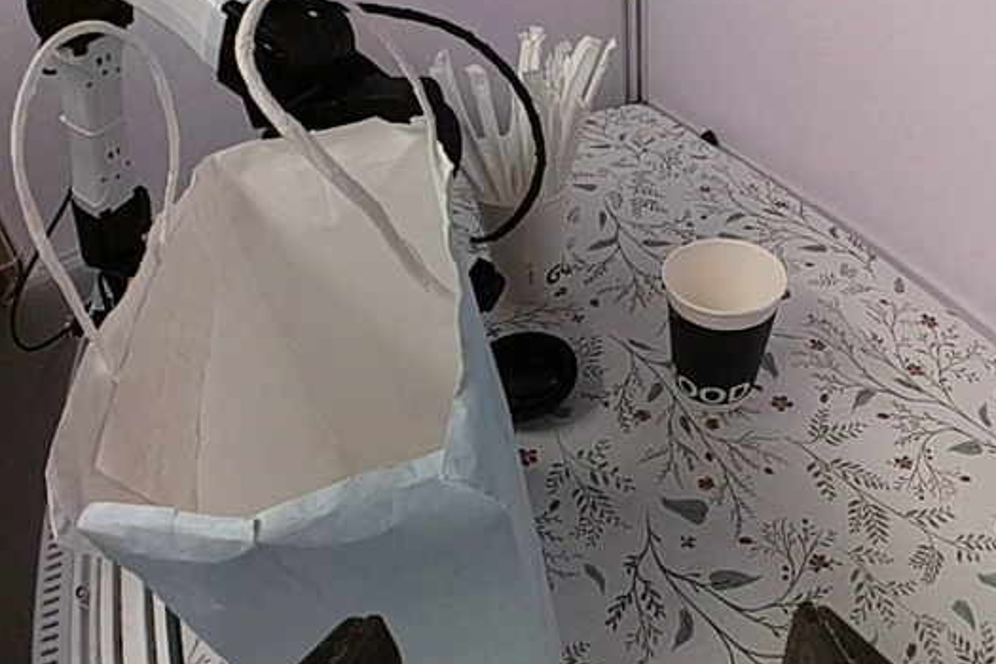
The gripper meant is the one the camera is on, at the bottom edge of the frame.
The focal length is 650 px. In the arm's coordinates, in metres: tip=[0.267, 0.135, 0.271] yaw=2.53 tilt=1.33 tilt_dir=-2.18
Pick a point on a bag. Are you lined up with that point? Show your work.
Bag: pixel (264, 313)
Going straight down, the gripper lands: below the picture
Gap right in the picture ≈ -0.164 m
Gap up in the picture ≈ 0.200 m
Picture right, in the arm's axes = (cos(yaw), sin(yaw)) = (cos(2.53), sin(2.53)) = (-0.819, 0.574)
Picture up, in the arm's axes = (-sin(yaw), cos(yaw)) = (-0.574, -0.819)
Move = gap right * picture right + gap up * picture up = -0.164 * (-0.819, 0.574) + 0.200 * (-0.574, -0.819) = (0.020, -0.258) m
New position = tip + move = (0.267, 0.135) + (0.020, -0.258) = (0.287, -0.123) m
Length of the move = sqrt(0.020^2 + (-0.258)^2) = 0.259 m
Lined up (within 0.02 m)? 0.259 >= 0.02, so no
